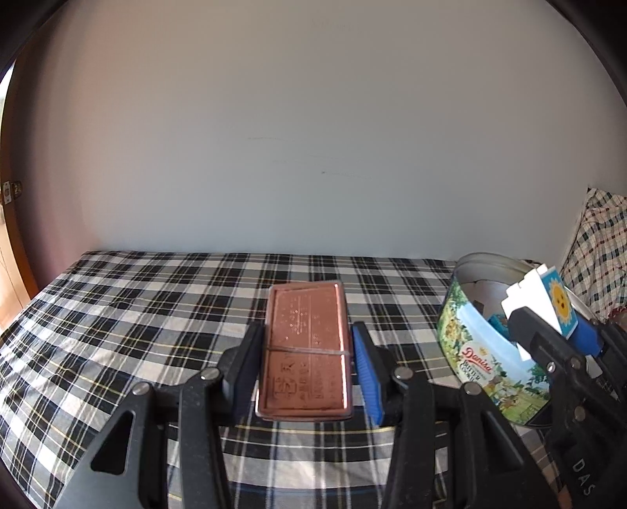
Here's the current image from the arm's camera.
**How about the copper-coloured case @ (305, 370), does it exceed 5 cm across?**
No

